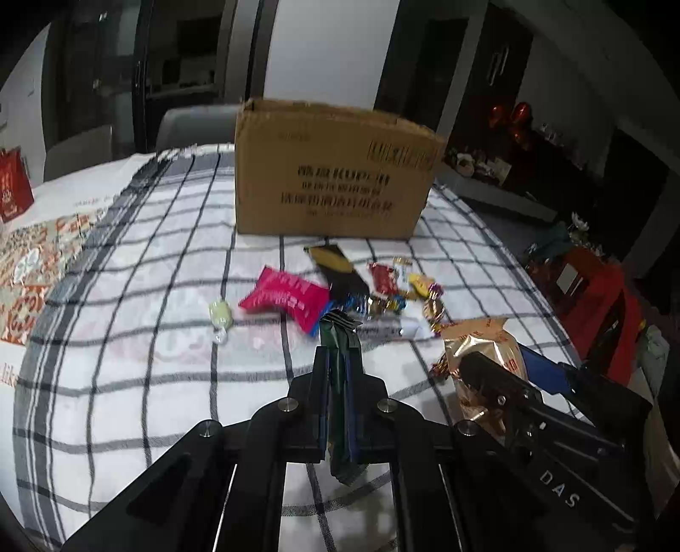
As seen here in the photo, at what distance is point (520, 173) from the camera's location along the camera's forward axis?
2196 mm

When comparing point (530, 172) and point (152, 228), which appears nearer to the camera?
point (152, 228)

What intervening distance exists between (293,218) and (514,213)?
3.278m

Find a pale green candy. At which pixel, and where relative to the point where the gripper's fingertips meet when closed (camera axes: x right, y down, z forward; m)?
(220, 314), offset (-0.102, -0.012, 0.082)

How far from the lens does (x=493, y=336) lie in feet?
0.449

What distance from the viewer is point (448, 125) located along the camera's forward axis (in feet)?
6.763

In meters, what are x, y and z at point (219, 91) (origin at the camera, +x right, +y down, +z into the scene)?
(-0.704, -1.187, 1.112)

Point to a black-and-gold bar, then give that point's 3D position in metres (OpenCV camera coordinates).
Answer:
(336, 268), at (-0.001, -0.021, 0.262)

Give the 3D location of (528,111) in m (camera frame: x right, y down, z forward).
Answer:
(2.005, -1.854, 1.686)

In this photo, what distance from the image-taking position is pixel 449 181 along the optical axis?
7.015ft

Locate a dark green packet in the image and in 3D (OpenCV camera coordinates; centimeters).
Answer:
[338, 340], at (0.1, 2.6, 13.3)

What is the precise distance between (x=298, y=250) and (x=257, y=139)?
0.137 meters

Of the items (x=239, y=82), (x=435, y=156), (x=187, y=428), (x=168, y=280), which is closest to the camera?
(x=187, y=428)

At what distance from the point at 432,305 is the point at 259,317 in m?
0.173

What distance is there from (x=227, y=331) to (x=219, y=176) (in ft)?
1.142

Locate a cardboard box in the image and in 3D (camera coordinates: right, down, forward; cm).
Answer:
[332, 183], at (-0.5, -11.6, 27.1)

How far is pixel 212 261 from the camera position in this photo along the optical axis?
0.268m

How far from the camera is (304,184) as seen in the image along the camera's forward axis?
0.267 m

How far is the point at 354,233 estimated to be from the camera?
332mm

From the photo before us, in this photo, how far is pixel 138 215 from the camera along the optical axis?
309 millimetres

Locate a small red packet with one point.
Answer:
(383, 278)

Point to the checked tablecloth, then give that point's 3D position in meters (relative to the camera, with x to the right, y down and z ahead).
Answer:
(128, 382), at (-0.175, 0.078, 0.156)

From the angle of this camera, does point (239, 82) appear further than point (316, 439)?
Yes
